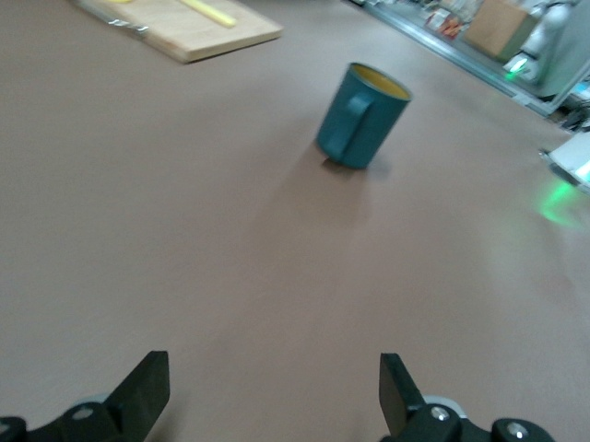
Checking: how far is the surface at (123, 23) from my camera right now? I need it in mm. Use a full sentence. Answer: Along the camera's viewing axis, the surface at (123, 23) is 442 mm out.
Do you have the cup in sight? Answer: yep
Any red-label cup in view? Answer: nope
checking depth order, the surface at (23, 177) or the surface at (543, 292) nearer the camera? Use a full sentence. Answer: Between the surface at (23, 177) and the surface at (543, 292), the lens is nearest to the surface at (23, 177).
